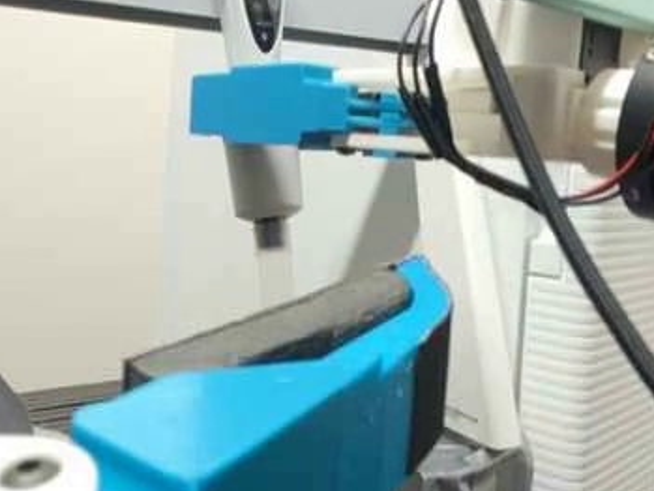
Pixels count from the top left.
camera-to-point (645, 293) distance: 517 millimeters
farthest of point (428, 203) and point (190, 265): point (190, 265)
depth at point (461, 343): 457 millimeters
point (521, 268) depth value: 479 millimeters
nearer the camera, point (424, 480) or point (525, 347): point (424, 480)
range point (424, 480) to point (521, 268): 136 millimeters
